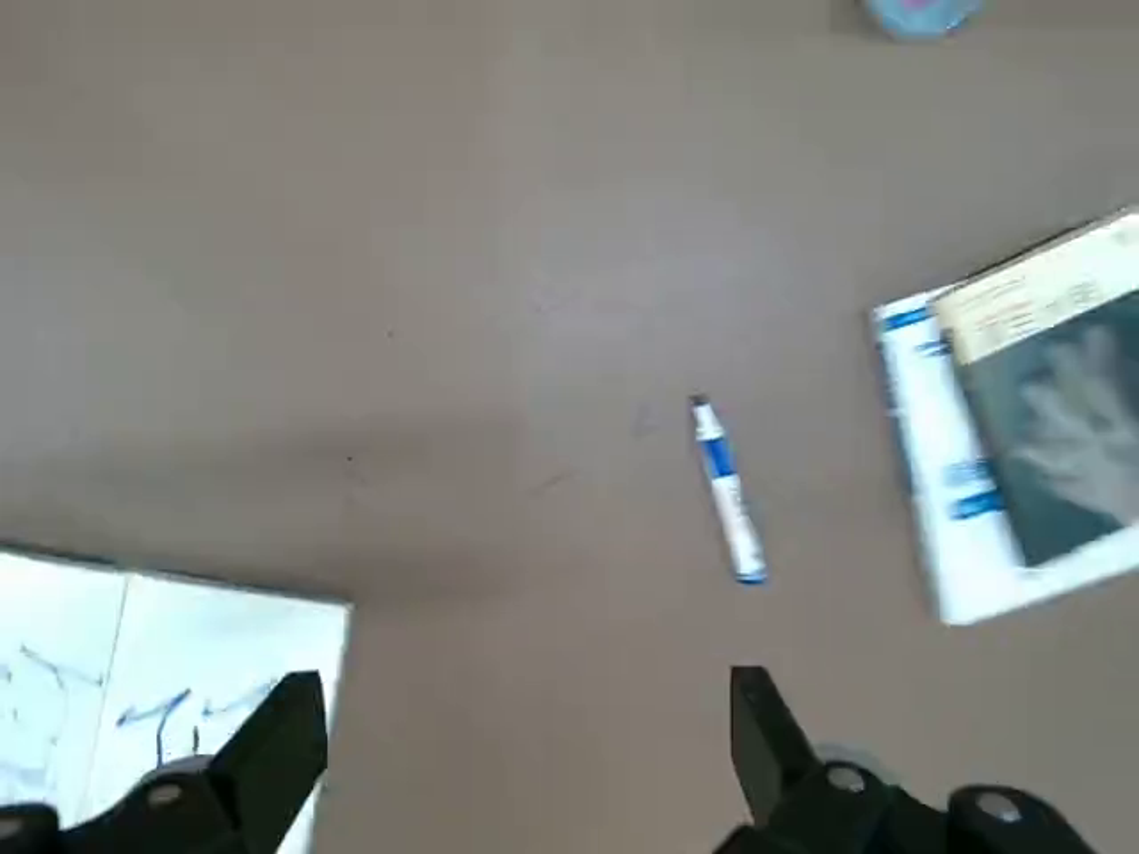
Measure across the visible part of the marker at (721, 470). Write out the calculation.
Real span ≈ 13.7 cm
Endpoints: (700, 395), (754, 582)
Span in the image = √((754 - 700)² + (582 - 395)²) = 195 px
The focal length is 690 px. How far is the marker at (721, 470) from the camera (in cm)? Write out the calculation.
Depth = focal length · real span / span in the image = 690 · 13.7 / 195 = 48.5 cm
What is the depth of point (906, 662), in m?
0.505
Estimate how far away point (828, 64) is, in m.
0.462
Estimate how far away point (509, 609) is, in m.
0.472
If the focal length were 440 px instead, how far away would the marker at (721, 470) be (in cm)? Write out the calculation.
Depth = focal length · real span / span in the image = 440 · 13.7 / 195 = 30.9 cm
